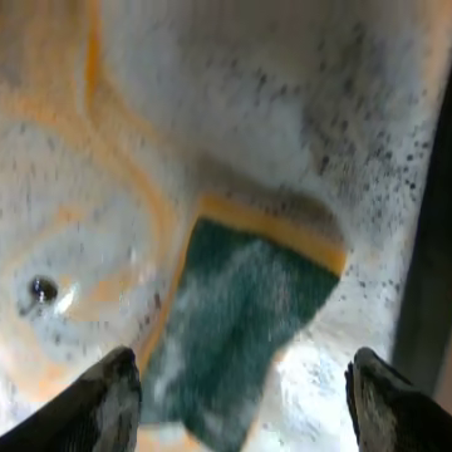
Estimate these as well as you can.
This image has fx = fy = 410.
Tell me how much farther the gripper must advance to line up with the rust-stained pan at pixel (x=89, y=150).
=> That'd be 0.069 m.
Measure how far the rust-stained pan at pixel (x=89, y=150) sits above or below the gripper's centerline in the wrist view.
=> Looks like 0.034 m up.
Whether the rust-stained pan at pixel (x=89, y=150) is to the gripper's right. Return a boolean.
=> false
